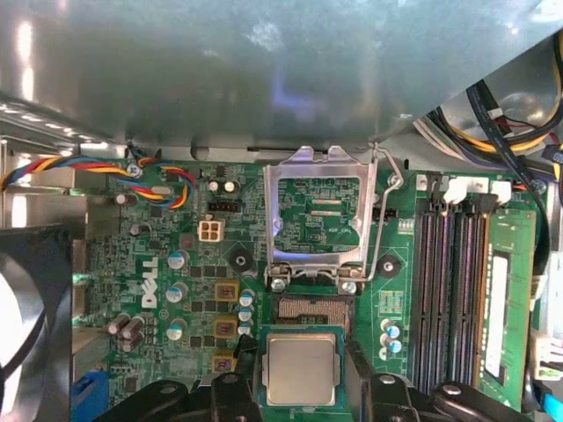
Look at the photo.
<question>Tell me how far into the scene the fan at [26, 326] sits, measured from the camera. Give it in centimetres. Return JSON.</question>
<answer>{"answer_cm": 11.5}</answer>
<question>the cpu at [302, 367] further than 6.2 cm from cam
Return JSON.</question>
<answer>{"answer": true}</answer>
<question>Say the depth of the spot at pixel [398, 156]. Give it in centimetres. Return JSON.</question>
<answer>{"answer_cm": 18.6}</answer>
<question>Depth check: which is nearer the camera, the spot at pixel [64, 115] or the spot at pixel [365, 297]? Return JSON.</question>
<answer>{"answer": "spot at pixel [64, 115]"}</answer>
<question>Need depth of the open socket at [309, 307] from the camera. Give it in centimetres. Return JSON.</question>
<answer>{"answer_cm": 17.5}</answer>
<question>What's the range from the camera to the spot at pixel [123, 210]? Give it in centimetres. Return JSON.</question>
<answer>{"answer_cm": 17.8}</answer>
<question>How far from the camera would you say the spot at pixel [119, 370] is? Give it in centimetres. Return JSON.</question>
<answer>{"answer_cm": 17.9}</answer>
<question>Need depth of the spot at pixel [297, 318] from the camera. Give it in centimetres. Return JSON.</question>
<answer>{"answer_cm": 17.6}</answer>
